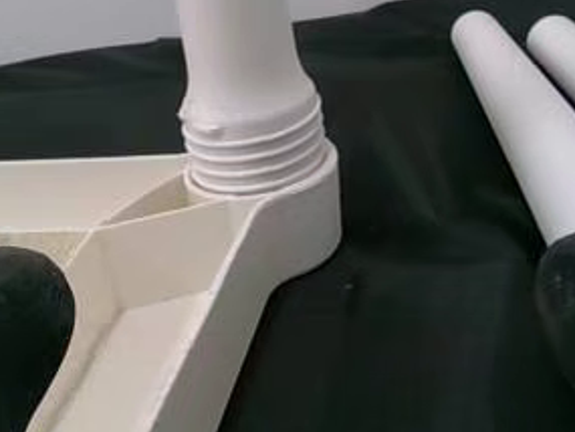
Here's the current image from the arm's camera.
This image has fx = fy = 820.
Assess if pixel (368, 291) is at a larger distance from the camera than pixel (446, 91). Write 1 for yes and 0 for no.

0

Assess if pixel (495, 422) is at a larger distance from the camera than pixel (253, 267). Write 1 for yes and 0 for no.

0

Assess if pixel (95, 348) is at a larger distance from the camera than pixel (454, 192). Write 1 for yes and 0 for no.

0

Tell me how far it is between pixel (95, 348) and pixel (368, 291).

9.8 cm.

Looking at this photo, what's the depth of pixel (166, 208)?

31.2 cm.

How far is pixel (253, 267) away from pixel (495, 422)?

9.0 cm.

